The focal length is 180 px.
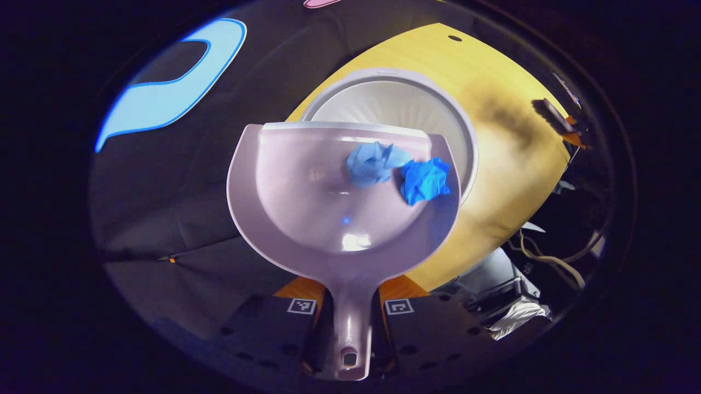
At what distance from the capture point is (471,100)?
0.16m

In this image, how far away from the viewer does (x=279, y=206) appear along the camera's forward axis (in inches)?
5.70

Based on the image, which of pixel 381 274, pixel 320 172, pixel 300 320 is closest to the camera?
pixel 300 320

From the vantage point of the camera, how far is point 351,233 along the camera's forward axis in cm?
14.5

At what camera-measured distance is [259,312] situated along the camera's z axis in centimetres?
5.8

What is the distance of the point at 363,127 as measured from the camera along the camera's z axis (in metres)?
0.15

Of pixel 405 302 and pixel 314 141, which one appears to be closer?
pixel 405 302

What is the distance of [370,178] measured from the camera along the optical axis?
0.483 ft

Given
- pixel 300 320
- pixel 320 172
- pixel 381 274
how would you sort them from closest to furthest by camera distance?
pixel 300 320
pixel 381 274
pixel 320 172

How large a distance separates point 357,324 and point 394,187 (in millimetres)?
128

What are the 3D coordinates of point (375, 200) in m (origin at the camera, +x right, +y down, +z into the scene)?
(0.022, 0.000, 0.151)

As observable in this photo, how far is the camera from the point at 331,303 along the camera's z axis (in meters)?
0.09

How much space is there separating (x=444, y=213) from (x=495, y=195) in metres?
0.13

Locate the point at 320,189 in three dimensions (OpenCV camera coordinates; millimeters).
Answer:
(-25, -11, 150)

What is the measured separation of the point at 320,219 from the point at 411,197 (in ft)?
0.27

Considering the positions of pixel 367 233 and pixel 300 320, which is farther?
pixel 367 233

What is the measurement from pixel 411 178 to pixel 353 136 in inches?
2.67

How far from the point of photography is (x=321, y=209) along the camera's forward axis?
0.15 metres

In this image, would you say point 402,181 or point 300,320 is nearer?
point 300,320

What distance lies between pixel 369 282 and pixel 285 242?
75 millimetres

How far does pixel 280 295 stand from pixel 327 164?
12.3 cm

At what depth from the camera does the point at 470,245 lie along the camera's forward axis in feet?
0.67

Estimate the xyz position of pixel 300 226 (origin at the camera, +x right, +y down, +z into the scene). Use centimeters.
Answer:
(-4.2, 2.5, 14.3)
